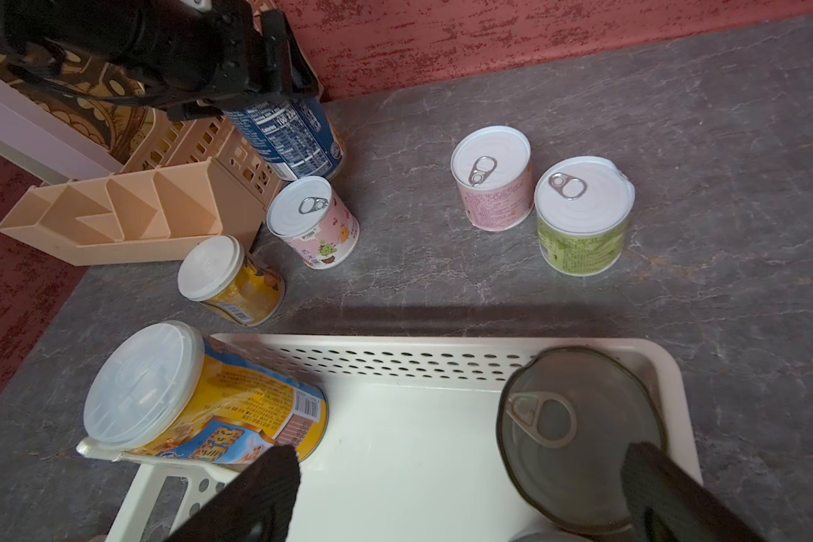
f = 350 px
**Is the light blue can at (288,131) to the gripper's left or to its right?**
Left

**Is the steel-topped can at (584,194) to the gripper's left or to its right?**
Right

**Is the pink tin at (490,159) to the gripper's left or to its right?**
Right

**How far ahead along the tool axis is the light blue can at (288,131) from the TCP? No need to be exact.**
31 cm

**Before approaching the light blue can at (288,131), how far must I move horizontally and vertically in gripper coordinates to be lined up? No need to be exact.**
Left: 17 cm, then up: 4 cm

